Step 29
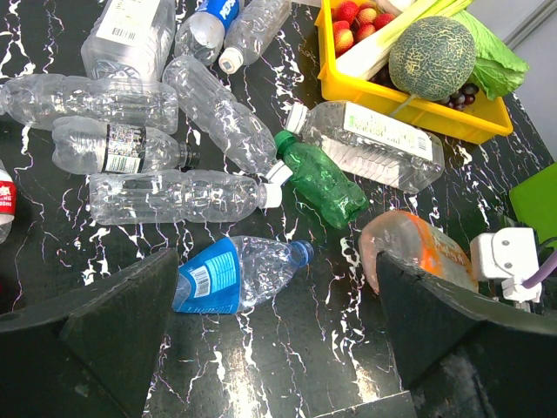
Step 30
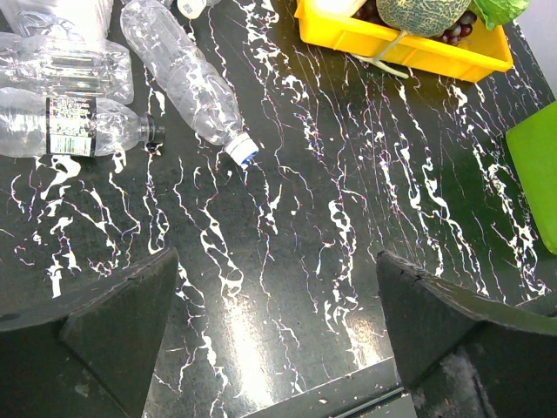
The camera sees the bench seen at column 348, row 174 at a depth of 46.1 cm.
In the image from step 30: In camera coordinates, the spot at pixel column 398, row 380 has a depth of 40.5 cm.
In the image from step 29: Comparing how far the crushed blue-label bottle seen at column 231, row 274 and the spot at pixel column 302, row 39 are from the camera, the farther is the spot at pixel column 302, row 39.
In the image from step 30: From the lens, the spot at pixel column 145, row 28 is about 37.6 cm away.
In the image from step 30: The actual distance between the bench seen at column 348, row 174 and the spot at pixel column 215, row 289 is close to 23.2 cm.
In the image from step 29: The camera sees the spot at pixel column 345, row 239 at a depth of 47.2 cm.
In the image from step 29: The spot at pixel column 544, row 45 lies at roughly 80.1 cm from the camera.
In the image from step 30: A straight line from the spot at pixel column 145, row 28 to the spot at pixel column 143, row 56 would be 3.0 cm long.
